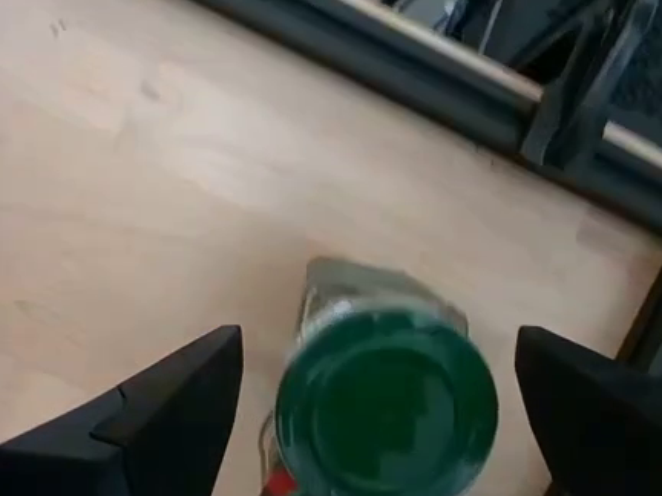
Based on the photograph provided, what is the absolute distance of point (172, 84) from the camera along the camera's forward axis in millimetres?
195

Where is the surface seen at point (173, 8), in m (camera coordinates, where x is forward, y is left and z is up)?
(0.193, 0.060, 0.092)

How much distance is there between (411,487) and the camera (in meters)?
0.098

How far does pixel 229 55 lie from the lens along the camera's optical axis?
195 mm

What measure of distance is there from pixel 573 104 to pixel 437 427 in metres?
0.130

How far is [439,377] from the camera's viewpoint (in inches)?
3.84

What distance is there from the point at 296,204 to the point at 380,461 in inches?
4.73

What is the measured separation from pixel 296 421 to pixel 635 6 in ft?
0.541

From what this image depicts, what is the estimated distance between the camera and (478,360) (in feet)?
0.324

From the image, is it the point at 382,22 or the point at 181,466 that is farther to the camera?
the point at 382,22

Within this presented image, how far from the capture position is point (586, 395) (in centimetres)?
8.1

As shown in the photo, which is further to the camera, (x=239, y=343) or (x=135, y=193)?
(x=135, y=193)

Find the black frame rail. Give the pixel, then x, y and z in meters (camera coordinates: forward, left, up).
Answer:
[485,74], at (0.184, -0.057, 0.064)

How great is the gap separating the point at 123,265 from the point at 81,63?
8.0 cm

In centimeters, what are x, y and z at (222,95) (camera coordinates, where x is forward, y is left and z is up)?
(19.6, 4.2, 5.9)

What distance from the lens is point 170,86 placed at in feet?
0.639

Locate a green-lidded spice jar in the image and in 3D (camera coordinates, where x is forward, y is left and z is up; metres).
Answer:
(386, 414), at (0.098, -0.011, -0.033)

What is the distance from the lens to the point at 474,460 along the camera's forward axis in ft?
0.323

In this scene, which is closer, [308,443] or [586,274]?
[308,443]
